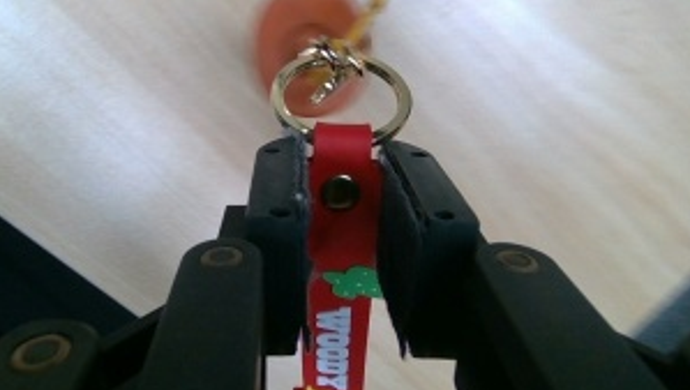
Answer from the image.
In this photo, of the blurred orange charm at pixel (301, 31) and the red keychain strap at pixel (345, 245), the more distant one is the blurred orange charm.
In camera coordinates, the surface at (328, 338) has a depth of 0.128 metres.
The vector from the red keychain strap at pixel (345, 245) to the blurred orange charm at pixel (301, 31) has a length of 0.137 metres.
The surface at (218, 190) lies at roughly 0.241 metres from the camera.
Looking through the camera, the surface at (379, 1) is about 0.229 metres away.
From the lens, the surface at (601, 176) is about 0.289 metres away.
